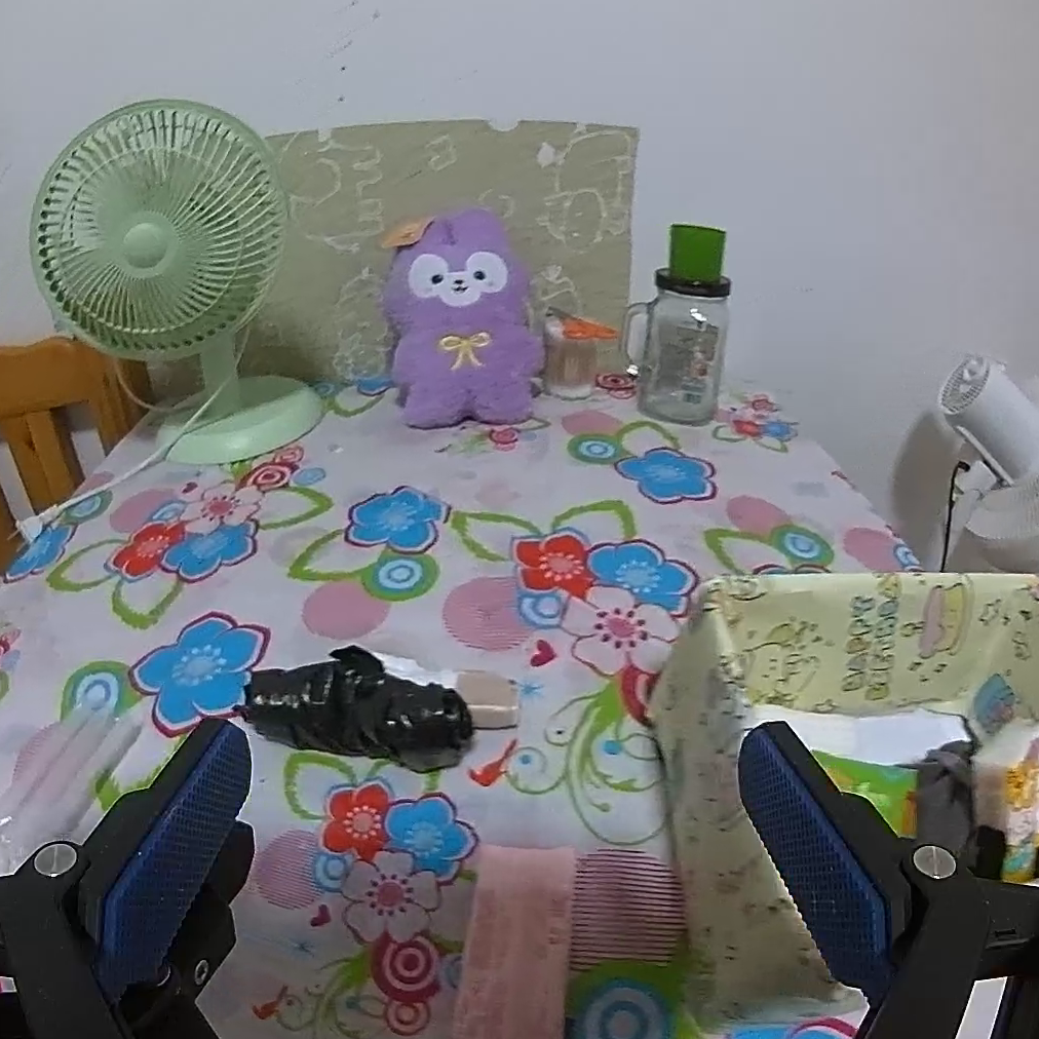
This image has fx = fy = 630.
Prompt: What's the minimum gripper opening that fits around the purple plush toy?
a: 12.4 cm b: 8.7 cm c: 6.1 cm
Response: a

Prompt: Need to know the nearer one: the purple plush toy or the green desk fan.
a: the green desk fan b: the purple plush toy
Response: a

